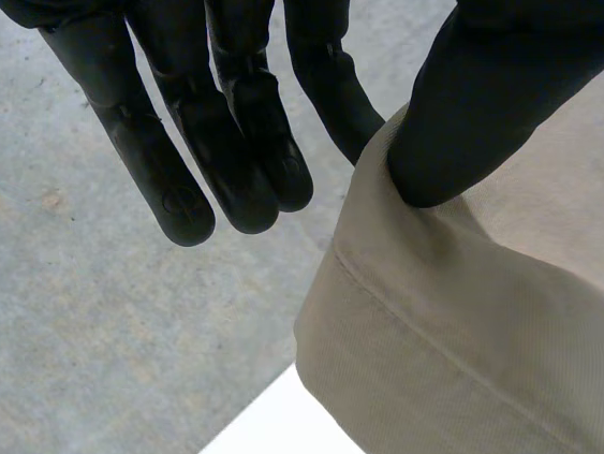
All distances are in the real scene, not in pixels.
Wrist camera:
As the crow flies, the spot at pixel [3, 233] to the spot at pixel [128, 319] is 194 millimetres.
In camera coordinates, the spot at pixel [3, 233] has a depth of 544 millimetres.
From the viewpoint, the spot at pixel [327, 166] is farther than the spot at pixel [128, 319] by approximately 113 millimetres.
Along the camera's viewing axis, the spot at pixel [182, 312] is 617 millimetres out.
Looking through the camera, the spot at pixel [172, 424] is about 605 millimetres away.
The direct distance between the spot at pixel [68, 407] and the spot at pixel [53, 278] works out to 177 millimetres.
